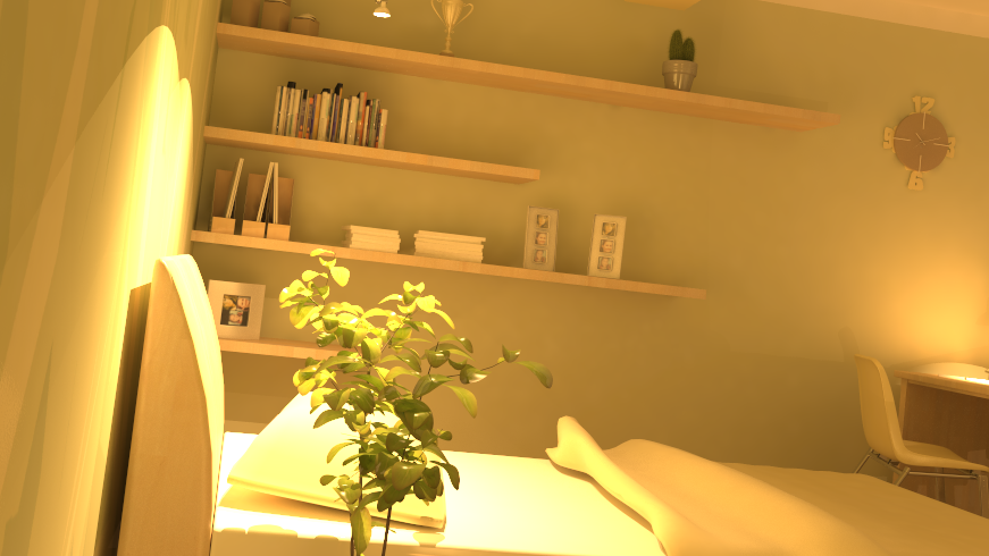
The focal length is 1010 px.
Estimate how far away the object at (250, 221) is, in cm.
399.5
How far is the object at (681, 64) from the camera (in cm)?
427.3
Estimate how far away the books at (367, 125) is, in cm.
407.5
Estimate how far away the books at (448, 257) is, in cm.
411.5
